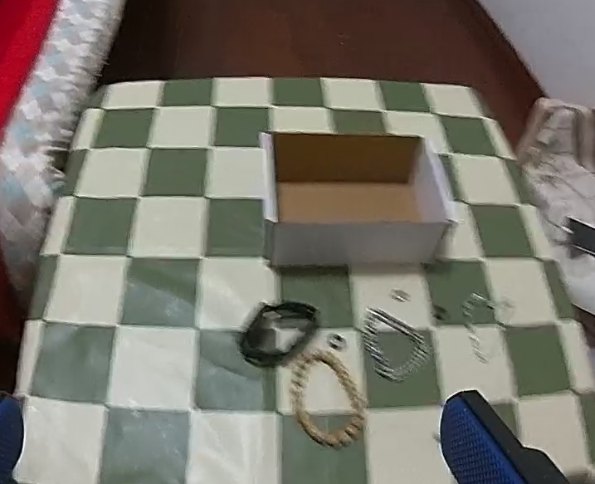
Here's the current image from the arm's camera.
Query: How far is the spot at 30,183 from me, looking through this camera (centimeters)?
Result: Roughly 54 centimeters.
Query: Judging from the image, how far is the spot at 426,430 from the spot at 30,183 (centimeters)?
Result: Roughly 51 centimeters.
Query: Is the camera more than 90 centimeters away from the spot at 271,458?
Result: No.
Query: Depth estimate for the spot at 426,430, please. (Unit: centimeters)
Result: Roughly 42 centimeters.
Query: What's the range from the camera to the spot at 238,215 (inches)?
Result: Roughly 21 inches.
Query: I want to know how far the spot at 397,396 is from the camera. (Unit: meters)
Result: Roughly 0.44 meters.
